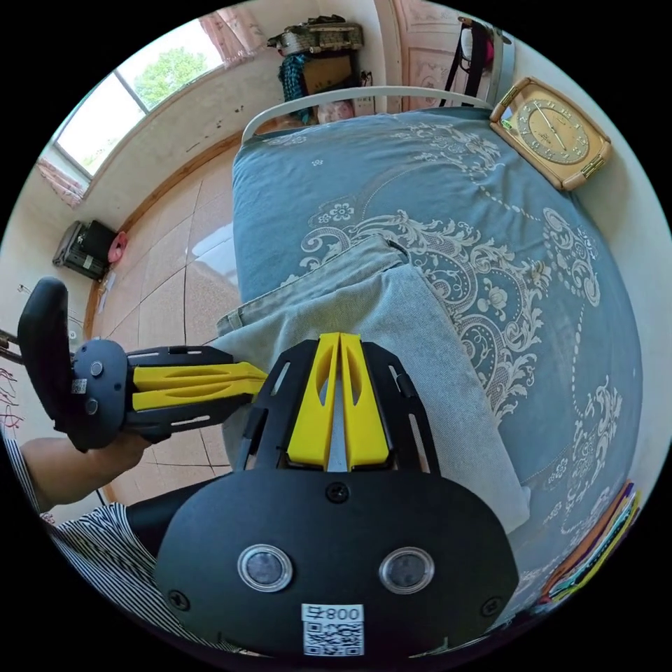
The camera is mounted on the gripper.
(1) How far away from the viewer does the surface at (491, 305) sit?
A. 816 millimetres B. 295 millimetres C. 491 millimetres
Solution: B. 295 millimetres
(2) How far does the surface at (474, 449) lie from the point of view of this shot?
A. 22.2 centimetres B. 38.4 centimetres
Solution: A. 22.2 centimetres
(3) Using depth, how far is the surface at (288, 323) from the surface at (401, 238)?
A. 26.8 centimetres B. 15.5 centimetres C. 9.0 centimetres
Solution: A. 26.8 centimetres
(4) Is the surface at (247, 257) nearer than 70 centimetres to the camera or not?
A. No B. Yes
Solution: B. Yes
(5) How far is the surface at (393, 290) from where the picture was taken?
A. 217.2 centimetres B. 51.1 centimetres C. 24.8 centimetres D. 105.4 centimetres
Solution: C. 24.8 centimetres
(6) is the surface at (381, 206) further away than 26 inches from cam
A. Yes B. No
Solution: B. No
